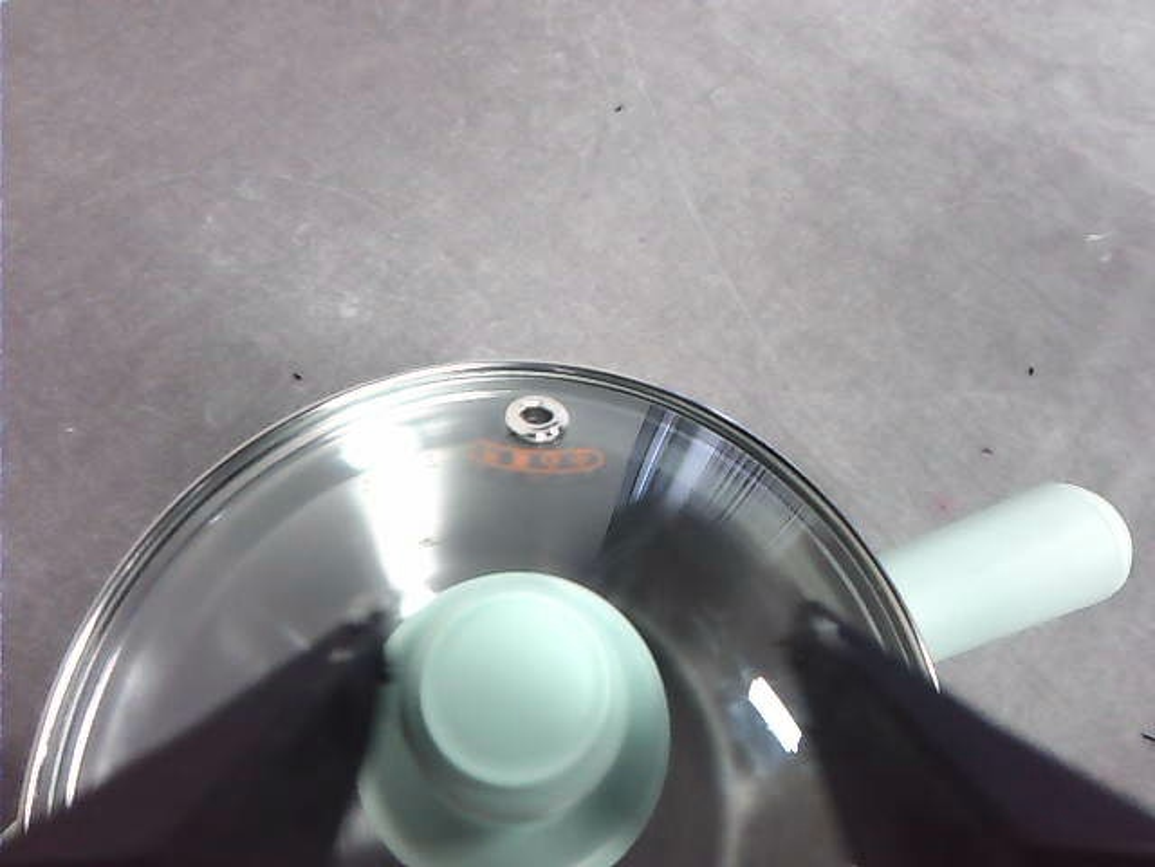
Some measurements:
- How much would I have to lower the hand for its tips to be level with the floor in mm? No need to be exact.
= 176
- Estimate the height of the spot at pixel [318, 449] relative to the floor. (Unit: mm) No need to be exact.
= 146
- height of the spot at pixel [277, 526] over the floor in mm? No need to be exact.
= 144
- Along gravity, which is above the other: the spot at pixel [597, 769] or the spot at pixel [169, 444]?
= spot at pixel [597, 769]
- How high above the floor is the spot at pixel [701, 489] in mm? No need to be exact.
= 152
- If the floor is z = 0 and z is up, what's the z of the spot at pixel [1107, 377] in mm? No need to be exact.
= 0
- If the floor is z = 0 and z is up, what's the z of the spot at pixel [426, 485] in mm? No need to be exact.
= 142
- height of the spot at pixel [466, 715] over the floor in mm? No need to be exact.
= 186
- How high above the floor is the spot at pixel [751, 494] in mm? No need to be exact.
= 150
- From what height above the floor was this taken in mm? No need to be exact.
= 298
